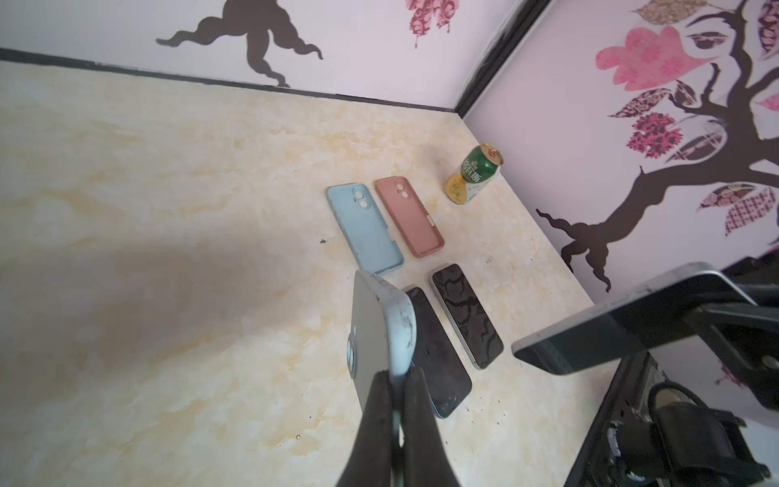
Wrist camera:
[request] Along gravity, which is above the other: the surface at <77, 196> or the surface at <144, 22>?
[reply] the surface at <144, 22>
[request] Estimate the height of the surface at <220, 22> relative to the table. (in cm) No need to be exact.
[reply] about 6 centimetres
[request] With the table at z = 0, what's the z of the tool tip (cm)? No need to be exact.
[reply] about 23 centimetres
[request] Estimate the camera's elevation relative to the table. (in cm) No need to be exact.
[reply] about 32 centimetres
